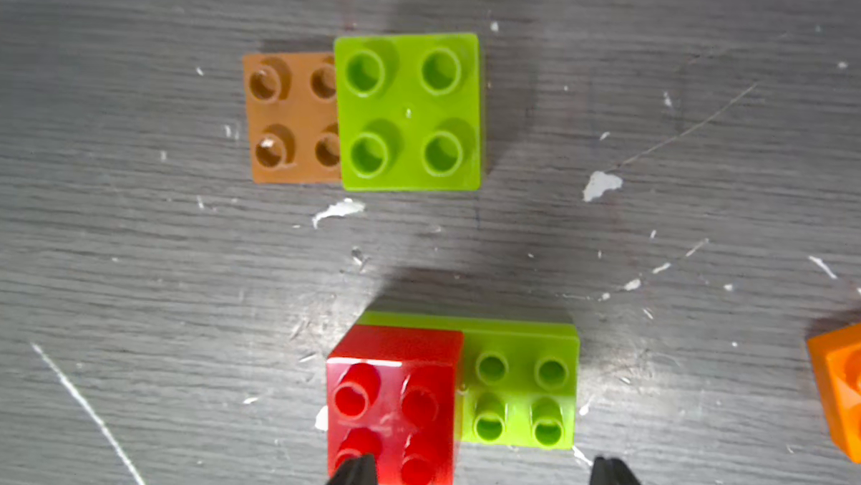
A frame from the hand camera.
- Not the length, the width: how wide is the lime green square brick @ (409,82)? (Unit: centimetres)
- 3.1 centimetres
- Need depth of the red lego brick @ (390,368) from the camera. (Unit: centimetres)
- 11.5 centimetres
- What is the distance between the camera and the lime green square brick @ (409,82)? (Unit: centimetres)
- 10.2 centimetres
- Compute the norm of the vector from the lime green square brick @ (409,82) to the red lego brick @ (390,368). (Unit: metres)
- 0.062 metres
